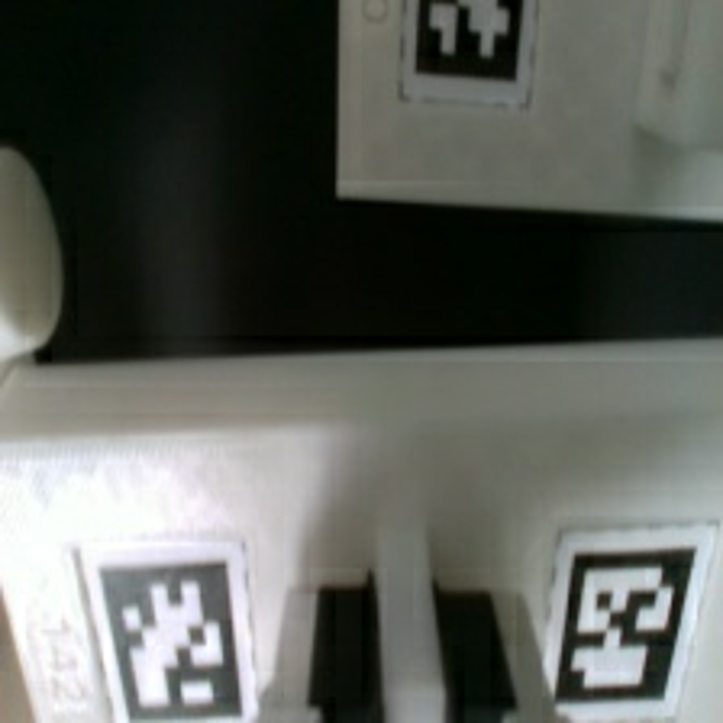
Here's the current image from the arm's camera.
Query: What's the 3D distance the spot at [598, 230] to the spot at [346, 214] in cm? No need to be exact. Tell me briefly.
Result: 6 centimetres
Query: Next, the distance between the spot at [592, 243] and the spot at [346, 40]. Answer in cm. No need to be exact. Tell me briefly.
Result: About 6 centimetres.
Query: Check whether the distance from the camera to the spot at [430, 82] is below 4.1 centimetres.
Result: No
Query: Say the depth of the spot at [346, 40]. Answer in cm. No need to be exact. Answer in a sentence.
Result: Its depth is about 10 centimetres.
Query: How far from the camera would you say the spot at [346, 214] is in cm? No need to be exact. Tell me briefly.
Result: Approximately 12 centimetres.
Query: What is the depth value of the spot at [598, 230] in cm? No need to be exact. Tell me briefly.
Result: Around 12 centimetres.
